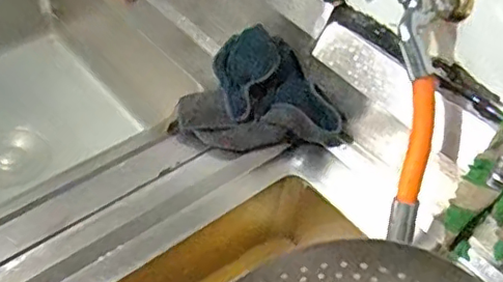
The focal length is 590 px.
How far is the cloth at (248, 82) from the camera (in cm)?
69.2
